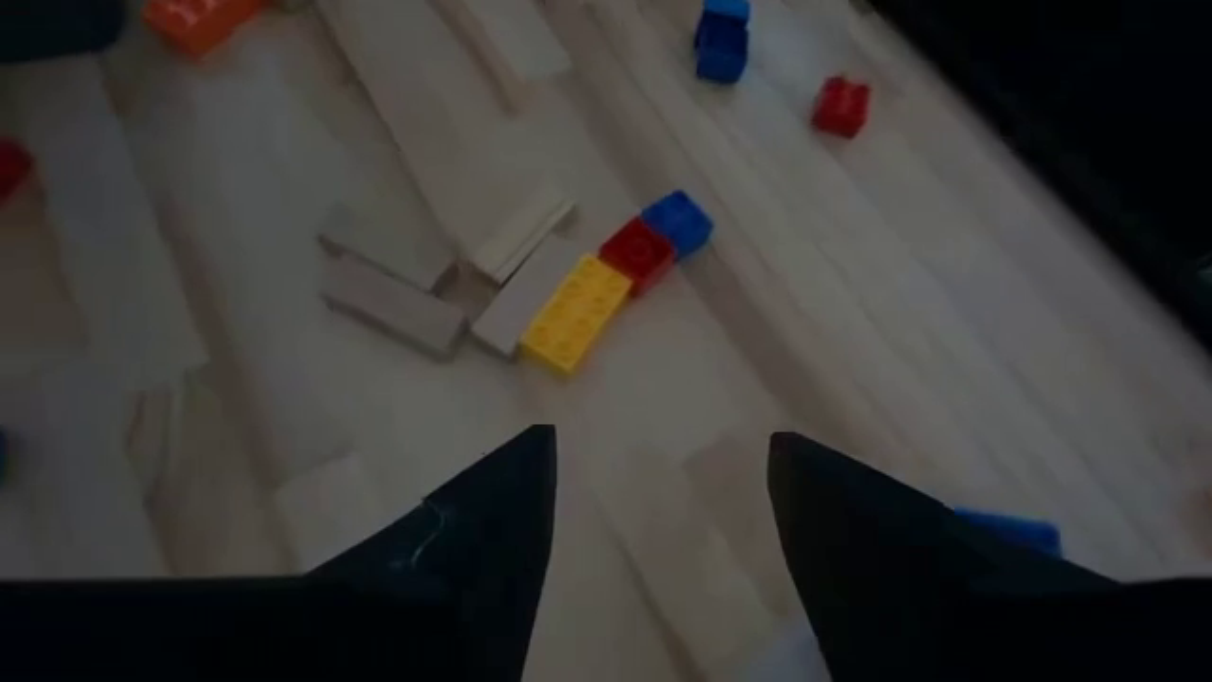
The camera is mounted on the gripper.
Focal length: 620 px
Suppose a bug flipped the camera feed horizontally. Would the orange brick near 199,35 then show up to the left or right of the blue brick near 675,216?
right
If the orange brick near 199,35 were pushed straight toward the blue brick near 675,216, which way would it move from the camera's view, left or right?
right
